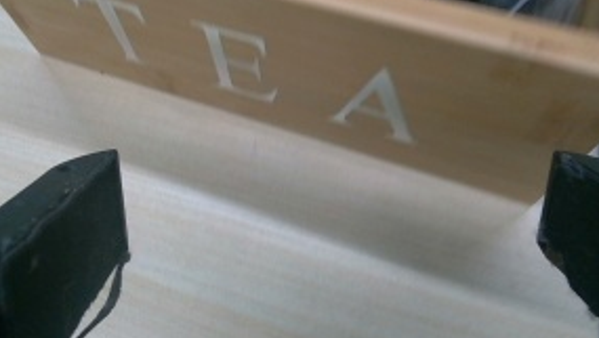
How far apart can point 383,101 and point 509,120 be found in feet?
0.126

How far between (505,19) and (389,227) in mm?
84

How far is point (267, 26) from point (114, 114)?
96 mm

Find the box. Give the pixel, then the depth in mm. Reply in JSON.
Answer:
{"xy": [312, 72], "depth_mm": 151}

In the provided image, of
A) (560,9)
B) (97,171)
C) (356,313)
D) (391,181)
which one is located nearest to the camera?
(97,171)

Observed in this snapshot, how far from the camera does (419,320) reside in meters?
0.157

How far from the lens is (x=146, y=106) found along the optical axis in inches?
7.85

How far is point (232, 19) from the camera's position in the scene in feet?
0.465

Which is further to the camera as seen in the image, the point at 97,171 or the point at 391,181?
the point at 391,181

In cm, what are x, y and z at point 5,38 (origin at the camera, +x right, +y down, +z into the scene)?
(-14.8, -6.6, 22.2)

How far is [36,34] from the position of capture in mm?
201

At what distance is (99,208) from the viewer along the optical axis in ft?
0.255

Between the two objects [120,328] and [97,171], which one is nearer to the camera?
[97,171]

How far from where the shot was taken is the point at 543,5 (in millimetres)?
128

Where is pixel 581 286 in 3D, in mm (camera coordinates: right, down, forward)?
(50, 21, 84)

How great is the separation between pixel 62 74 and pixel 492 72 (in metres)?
0.187

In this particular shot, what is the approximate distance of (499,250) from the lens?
16.6 cm

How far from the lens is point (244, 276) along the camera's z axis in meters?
0.165
